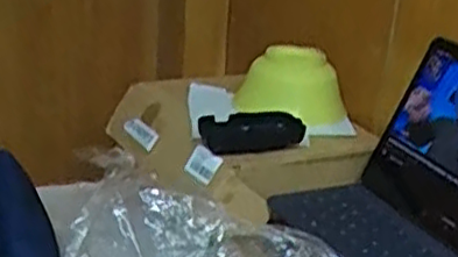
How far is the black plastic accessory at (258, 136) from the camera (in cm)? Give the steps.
Edges: (199, 136), (306, 128)
Physical size ≈ 11.2 cm
Size in pixels = √((306 - 199)² + (136 - 128)²) = 107 px
Focal length ≈ 750 px
Distance from the camera = focal length × physical size / size in pixels = 750 × 11.2 / 107 = 78.5 cm
